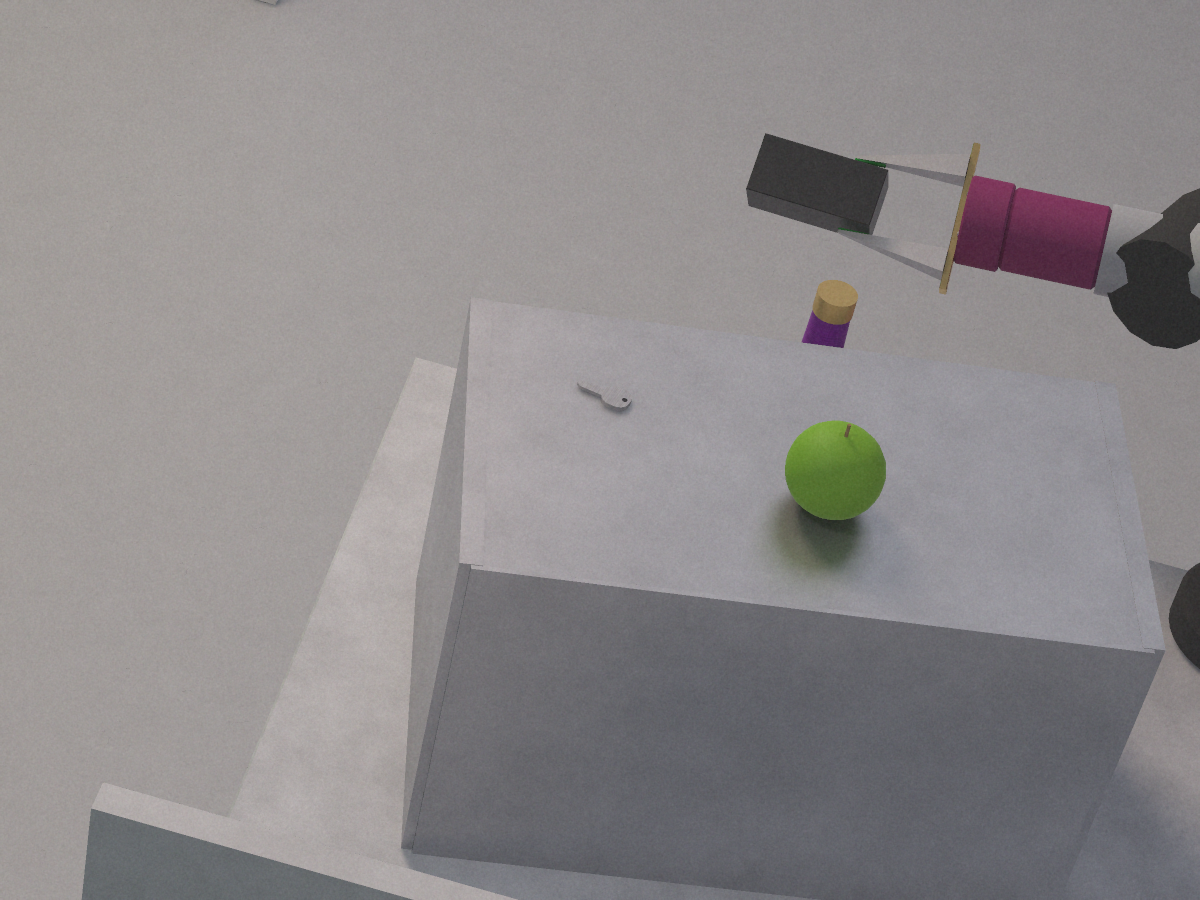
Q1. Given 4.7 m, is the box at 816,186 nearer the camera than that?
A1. Yes

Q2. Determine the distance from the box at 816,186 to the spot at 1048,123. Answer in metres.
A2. Roughly 1.99 m

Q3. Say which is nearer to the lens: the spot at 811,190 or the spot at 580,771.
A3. The spot at 580,771

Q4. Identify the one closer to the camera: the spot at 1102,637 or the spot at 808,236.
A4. The spot at 1102,637

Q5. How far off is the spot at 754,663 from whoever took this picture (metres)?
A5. Roughly 2.09 m

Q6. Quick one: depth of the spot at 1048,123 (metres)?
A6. Roughly 4.47 m

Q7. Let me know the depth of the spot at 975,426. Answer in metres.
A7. Roughly 2.22 m

